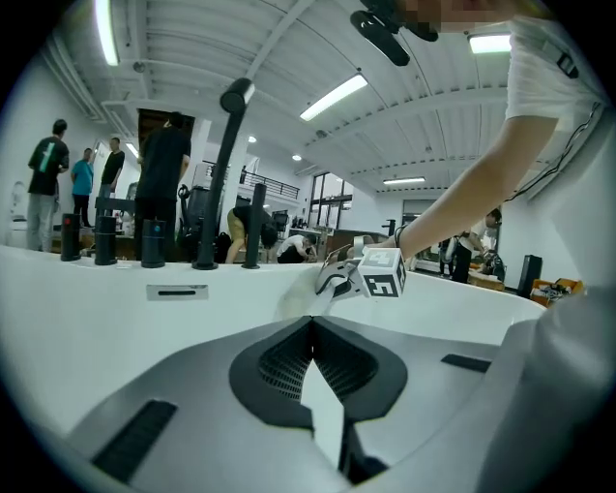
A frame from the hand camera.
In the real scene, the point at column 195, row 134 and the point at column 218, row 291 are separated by 132 inches, point to point.
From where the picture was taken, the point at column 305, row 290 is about 13 inches away.
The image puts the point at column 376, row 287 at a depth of 9 inches.
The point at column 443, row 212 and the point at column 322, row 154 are 151 inches apart.
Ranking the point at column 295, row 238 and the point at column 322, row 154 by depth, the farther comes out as the point at column 322, row 154.
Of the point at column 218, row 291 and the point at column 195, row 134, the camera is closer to the point at column 218, row 291.
